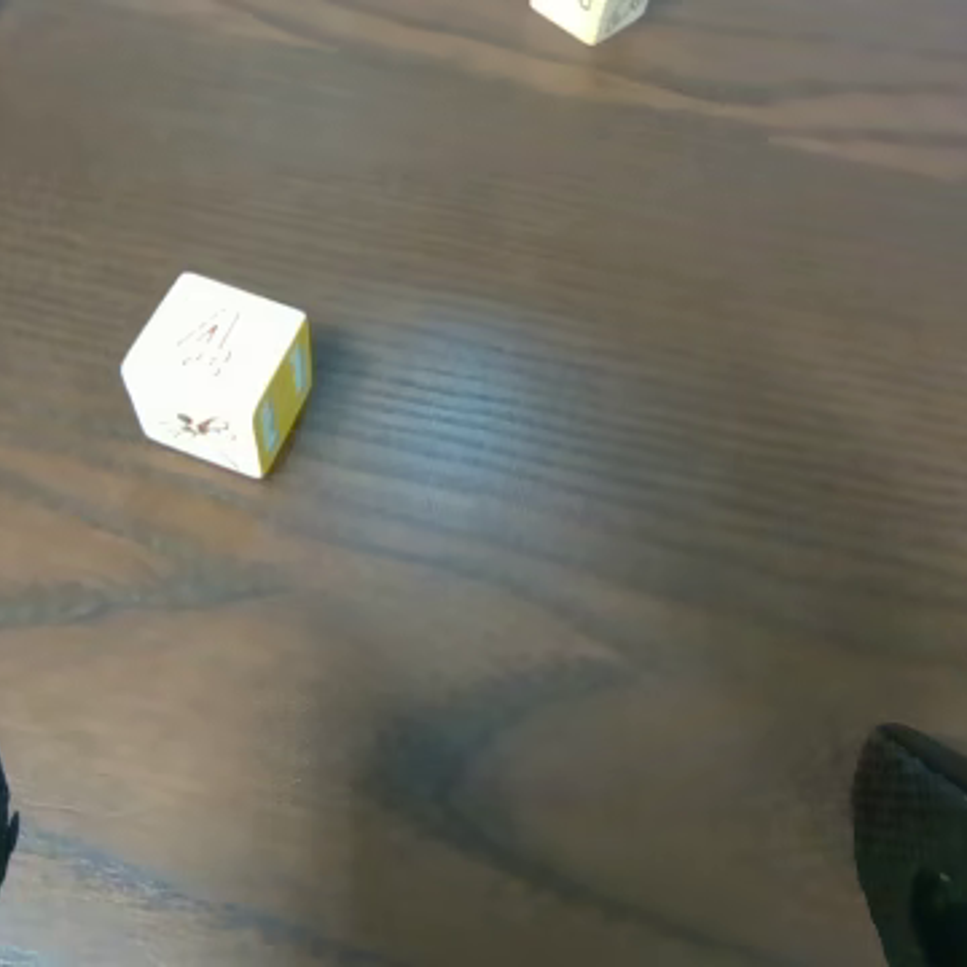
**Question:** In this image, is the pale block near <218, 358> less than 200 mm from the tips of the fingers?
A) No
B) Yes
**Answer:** B

